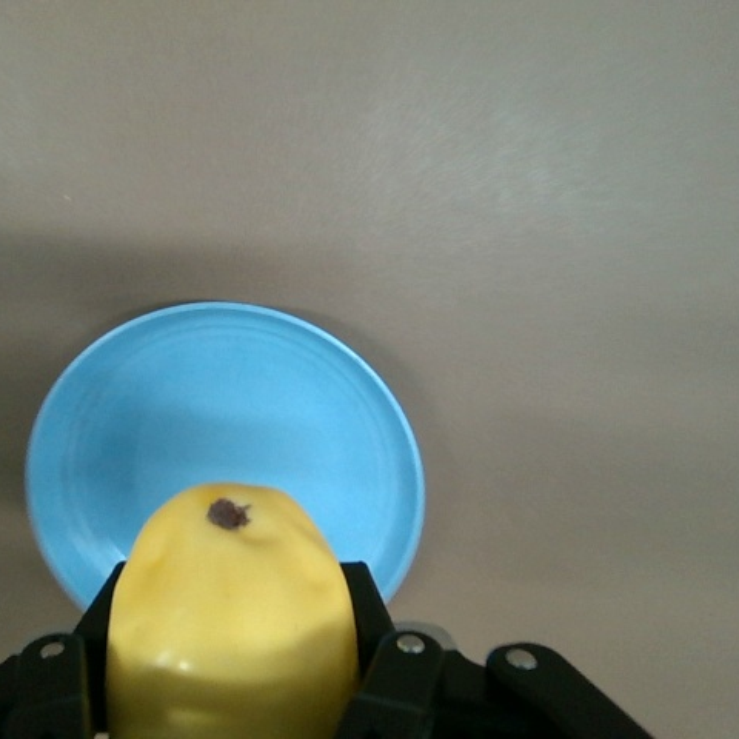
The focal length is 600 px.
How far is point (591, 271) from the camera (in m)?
0.277
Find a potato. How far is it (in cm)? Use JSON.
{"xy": [228, 624], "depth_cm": 11.4}
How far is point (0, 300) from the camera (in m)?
0.296
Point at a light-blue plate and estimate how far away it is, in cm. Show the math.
Position in the image: (225, 416)
Opposite edges: (26, 457), (417, 448)
Size in pixels = √((417 − 26)² + (457 − 448)²) = 391 px
Actual size ≈ 18.9 cm
Depth = focal length × actual size ÷ size in pixels = 600 × 18.9 ÷ 391 = 29.0 cm
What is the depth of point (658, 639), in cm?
32.0
